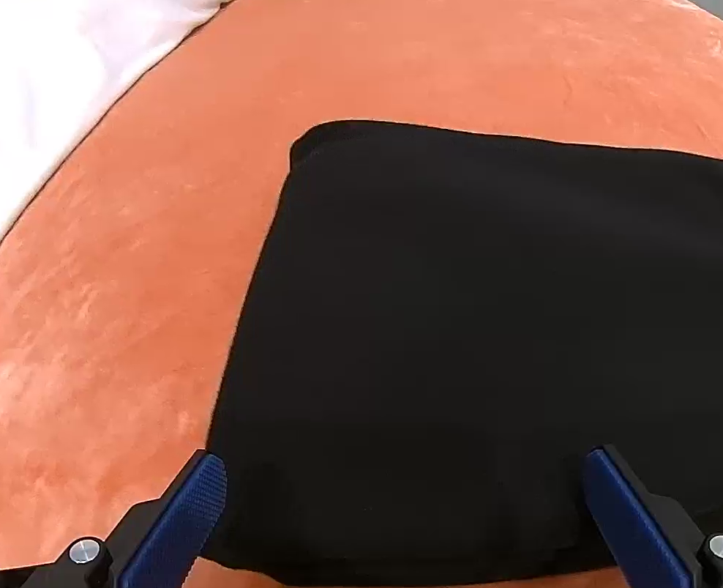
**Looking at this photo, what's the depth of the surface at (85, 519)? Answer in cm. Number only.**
16.1

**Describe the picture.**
A gripper with two blue-padded fingers is over a black piece of fabric lying on a soft orange surface, with some pale cloth in the top left corner.

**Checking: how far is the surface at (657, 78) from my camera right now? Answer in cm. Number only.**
35.9

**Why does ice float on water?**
Water expands as it freezes, so ice is less dense than liquid water.

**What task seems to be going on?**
The gripper seems to be handling or folding a piece of black fabric.

